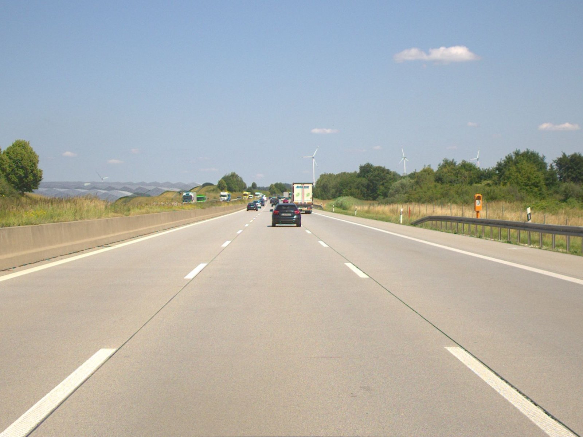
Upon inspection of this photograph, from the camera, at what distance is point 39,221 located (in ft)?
103

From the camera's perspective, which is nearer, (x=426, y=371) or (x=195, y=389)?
(x=195, y=389)

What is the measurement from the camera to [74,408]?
910 centimetres

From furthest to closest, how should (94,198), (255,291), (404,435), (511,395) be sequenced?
(94,198) > (255,291) > (511,395) > (404,435)

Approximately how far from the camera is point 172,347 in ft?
41.7

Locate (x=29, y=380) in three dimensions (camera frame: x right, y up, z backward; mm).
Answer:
(-2205, -1349, -10507)

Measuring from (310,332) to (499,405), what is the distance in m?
5.12

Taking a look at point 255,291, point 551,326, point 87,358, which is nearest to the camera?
point 87,358

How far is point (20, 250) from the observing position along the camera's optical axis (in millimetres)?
28185

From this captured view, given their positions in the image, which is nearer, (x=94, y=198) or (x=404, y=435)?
(x=404, y=435)

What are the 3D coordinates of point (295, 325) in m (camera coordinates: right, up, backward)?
(0.05, -1.28, -15.04)

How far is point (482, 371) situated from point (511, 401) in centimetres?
156

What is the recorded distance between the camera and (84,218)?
37986 millimetres

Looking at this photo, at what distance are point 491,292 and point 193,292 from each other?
4854mm

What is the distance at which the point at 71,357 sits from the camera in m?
11.9

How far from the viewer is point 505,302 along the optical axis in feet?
61.0

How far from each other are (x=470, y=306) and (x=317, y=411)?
9180mm

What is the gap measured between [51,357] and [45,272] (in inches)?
531

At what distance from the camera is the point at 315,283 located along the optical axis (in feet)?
73.4

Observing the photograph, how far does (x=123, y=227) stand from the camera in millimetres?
46468

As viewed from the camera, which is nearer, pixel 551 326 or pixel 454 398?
pixel 454 398

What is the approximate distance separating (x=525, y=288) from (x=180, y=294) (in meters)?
5.96

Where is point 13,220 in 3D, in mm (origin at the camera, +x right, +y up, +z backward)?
(-6398, -57, -28711)
